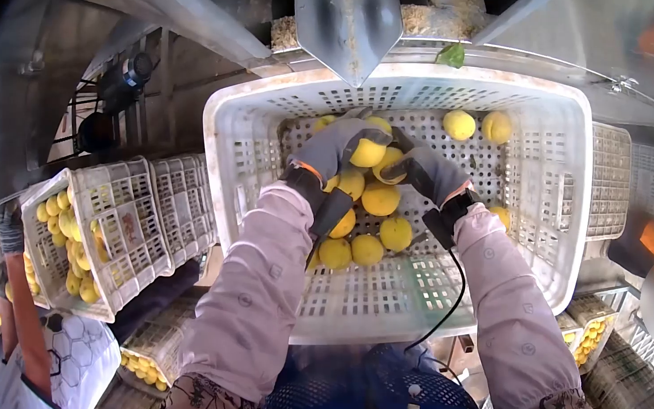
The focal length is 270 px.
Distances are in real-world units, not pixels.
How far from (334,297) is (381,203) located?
196 millimetres

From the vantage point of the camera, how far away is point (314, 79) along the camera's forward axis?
0.959ft

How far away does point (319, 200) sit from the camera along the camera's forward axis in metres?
0.36

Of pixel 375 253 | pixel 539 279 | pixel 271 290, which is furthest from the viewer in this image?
pixel 375 253

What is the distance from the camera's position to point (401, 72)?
275 millimetres

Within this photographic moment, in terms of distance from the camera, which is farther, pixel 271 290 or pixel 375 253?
pixel 375 253

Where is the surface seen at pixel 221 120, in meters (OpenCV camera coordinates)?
(-0.142, -0.113, 0.333)

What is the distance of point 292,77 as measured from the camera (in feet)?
0.96

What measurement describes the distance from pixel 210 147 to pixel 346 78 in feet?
0.65

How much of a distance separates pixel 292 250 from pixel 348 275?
0.845 feet

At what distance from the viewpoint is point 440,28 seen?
194mm

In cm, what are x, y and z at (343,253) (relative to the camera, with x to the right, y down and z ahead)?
(3.2, 9.8, 53.9)

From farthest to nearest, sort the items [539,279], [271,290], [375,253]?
[375,253] > [539,279] > [271,290]

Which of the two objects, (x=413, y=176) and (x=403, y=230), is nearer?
(x=413, y=176)

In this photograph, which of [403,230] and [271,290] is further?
[403,230]

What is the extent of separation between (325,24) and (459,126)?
0.38 metres

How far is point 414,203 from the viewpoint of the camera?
1.871ft

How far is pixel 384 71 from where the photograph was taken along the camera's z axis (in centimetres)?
27.8

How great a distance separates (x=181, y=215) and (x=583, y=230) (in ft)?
3.29

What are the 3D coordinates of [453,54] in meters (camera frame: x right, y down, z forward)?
(0.117, -0.152, 0.218)

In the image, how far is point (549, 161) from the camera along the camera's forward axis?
0.36 metres

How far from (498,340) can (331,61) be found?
31.9 cm

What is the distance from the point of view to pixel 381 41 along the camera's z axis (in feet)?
0.63
